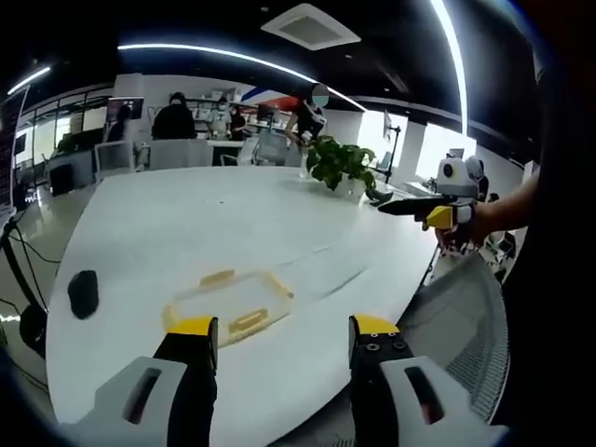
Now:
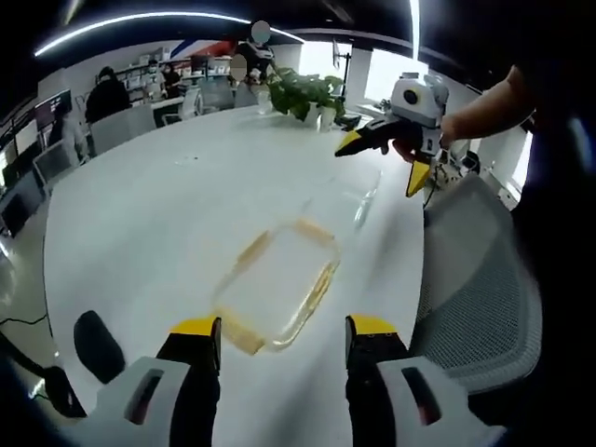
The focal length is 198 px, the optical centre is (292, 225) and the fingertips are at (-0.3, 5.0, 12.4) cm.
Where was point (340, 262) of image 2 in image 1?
[284, 316]
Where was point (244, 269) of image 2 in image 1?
[203, 292]
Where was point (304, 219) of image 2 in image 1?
[273, 273]
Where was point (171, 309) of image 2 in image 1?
[144, 295]
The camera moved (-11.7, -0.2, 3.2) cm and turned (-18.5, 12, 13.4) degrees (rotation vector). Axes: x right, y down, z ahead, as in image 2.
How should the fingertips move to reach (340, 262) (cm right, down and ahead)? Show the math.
In image 1: (284, 316)
Lens distortion: small
Without the rotation = (284, 316) rotated by (18.5, -12, -13.4) degrees = (257, 252)
Disparity in x = 257 - 340 = -83 px
Pixels from centre = 257 - 292 = -35 px
Depth = (focal length * move right - pixels from centre * move ahead) / disparity = (198 * (-11.7) - (-35) * 3.2) / (-83) = (-2316.6 - (-112)) / (-83) = -2204.6 / (-83) = 26.6 cm
Right of the camera ≈ 6.7 cm
Down from the camera ≈ 5.1 cm
From the fingertips = (right, down, depth) - fingertips = (6.7, 5.1, 26.6) - (-0.3, 5.0, 12.4) = (7.0, 0.1, 14.2) cm
Between the fingers? no
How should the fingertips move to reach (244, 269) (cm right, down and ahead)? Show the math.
In image 1: (203, 292)
Lens distortion: too large to triangulate
Estimated depth ≈ 24.2 cm
Right of the camera ≈ -6.0 cm
Down from the camera ≈ 5.6 cm
From the fingertips = (right, down, depth) - fingertips = (-6.0, 5.6, 24.2) - (-0.3, 5.0, 12.4) = (-5.7, 0.6, 11.8) cm
Between the fingers? no
